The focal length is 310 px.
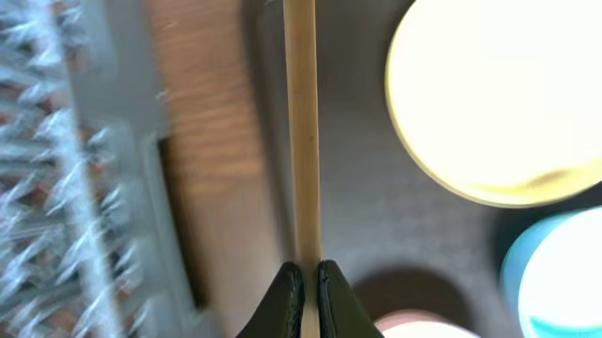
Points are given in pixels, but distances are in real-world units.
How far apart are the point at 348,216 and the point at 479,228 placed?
0.101 meters

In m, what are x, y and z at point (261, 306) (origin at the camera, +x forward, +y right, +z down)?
(0.064, -0.009, 0.029)

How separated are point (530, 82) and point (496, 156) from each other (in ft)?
0.203

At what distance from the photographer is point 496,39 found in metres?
0.232

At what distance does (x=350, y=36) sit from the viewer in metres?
0.245

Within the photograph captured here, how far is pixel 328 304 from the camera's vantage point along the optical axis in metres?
0.066

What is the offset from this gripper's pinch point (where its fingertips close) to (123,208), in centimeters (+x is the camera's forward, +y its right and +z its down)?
(9.0, -10.9, -1.0)

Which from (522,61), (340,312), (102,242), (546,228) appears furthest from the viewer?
(522,61)

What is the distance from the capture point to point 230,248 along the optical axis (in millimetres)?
257

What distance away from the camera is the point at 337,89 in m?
0.246

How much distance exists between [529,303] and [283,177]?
0.690 feet

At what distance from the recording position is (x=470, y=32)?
0.233m

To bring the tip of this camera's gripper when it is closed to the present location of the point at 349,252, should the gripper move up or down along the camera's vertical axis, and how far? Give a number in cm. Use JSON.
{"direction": "down", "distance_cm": 3.3}

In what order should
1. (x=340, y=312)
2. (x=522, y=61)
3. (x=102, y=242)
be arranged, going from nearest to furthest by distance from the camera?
(x=340, y=312)
(x=102, y=242)
(x=522, y=61)

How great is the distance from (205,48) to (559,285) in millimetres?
338

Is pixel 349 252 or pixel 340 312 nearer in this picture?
pixel 340 312

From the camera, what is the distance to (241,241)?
0.256 meters

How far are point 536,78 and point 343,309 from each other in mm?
257

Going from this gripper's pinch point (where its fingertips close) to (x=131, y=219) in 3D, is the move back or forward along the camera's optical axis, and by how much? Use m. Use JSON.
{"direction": "forward", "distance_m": 0.094}

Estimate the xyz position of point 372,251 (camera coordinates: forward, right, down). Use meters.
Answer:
(0.244, 0.055, 0.065)

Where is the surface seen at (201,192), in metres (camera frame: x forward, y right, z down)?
(0.260, -0.086, 0.019)

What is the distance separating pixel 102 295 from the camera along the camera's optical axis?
0.159 metres

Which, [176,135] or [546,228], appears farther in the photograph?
[176,135]

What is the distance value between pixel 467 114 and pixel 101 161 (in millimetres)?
254

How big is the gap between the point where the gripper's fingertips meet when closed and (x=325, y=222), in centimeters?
15.4

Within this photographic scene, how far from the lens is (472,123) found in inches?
9.22

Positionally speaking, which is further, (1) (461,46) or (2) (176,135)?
(2) (176,135)
